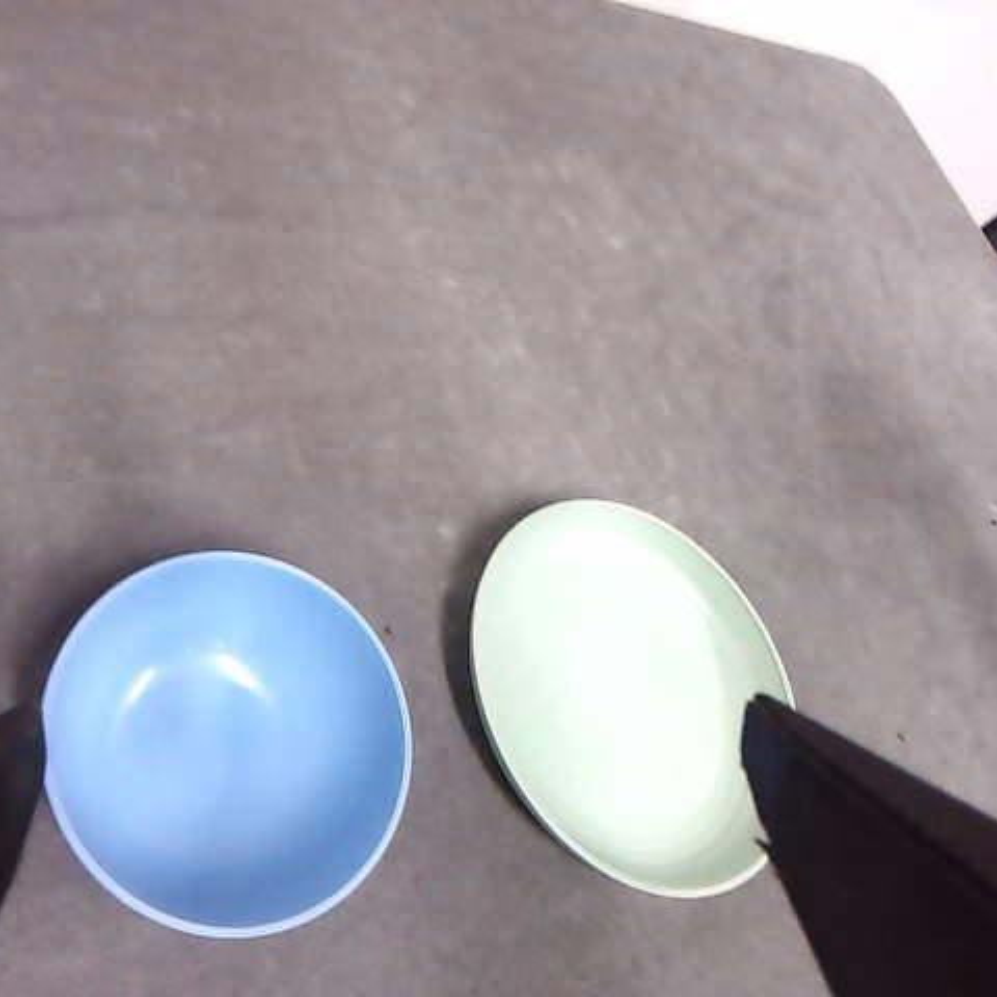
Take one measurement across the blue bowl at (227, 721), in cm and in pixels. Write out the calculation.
Actual span ≈ 14.1 cm
Opposite edges: (217, 551), (237, 935)
Span in the image = √((237 − 217)² + (935 − 551)²) = 385 px
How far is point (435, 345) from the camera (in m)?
0.550
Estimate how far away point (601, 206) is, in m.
0.693
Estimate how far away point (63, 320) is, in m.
0.445
